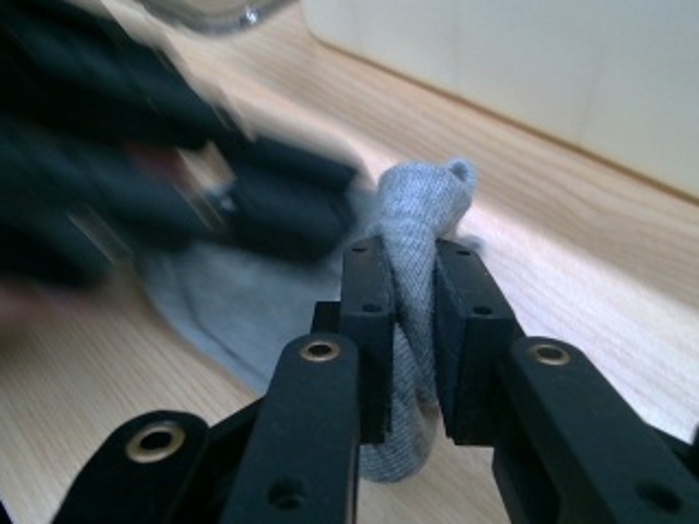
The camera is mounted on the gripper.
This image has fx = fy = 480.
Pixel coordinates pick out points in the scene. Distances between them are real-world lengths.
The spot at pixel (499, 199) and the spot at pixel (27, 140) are 15 centimeters apart.
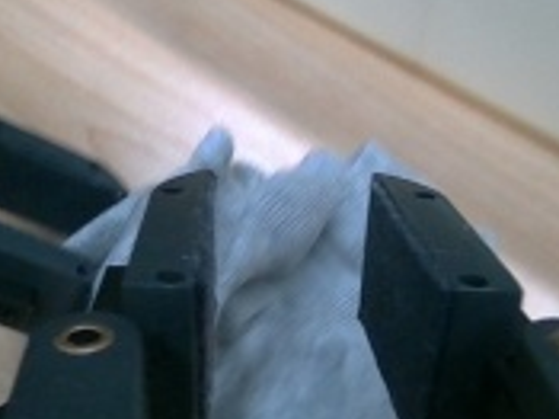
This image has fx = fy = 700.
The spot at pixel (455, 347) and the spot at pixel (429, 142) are 15 centimeters apart.
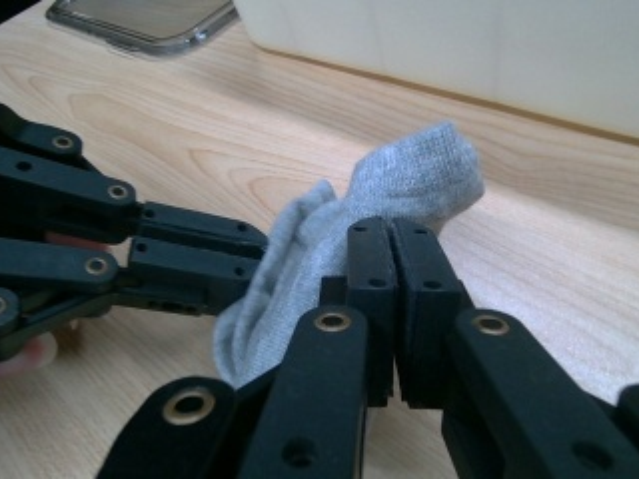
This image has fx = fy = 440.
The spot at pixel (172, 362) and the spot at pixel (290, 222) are 7 centimeters apart.
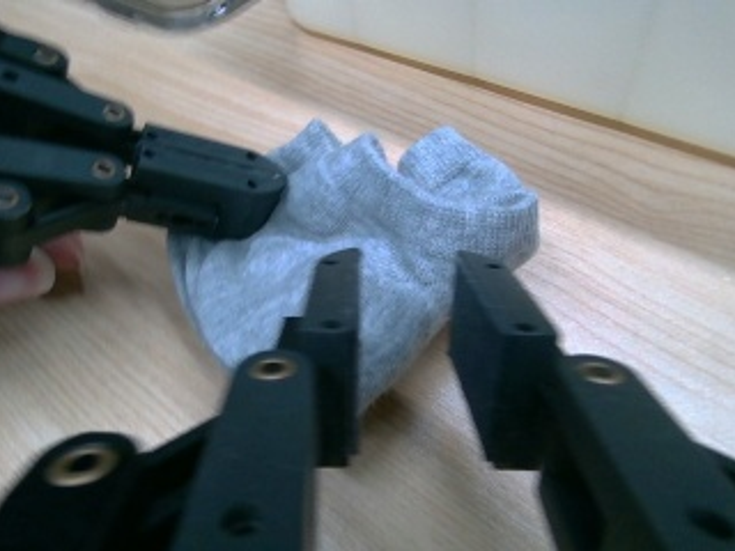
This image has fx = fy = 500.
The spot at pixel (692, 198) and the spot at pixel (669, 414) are 12 centimeters apart.
